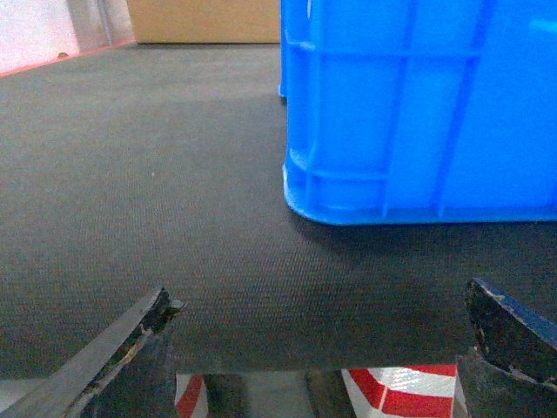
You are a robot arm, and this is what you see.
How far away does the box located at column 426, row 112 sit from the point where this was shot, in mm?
roughly 166 mm
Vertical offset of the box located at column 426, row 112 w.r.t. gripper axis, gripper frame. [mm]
up 29 mm
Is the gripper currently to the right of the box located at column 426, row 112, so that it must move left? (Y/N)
N
